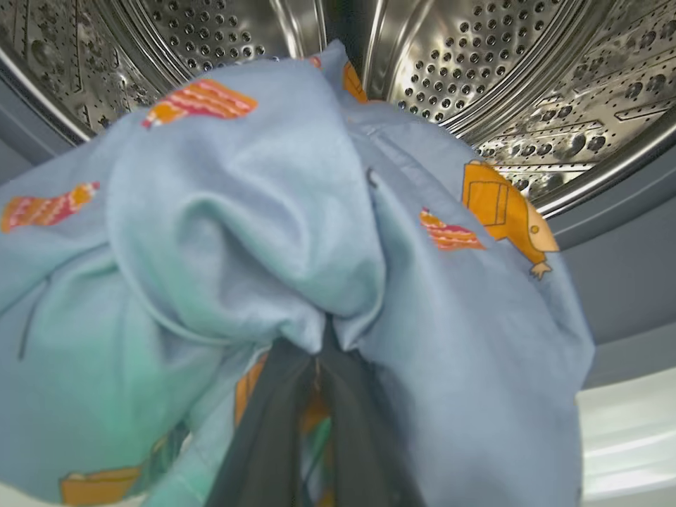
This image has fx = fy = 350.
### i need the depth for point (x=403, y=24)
32.2 cm

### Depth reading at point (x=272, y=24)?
32.5 cm

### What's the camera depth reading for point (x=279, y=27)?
32.7 cm

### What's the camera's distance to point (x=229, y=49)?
32.8 cm

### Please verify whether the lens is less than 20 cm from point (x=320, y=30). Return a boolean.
false

